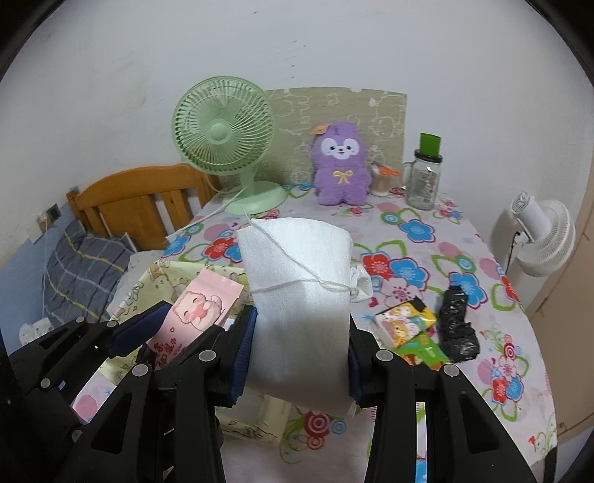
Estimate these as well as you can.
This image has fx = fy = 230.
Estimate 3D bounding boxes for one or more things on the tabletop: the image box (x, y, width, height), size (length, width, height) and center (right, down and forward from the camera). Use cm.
1. black plastic bag: [438, 285, 42, 78], [9.6, 5.4, 4.0], [19.9, 10.6, 22.5] cm

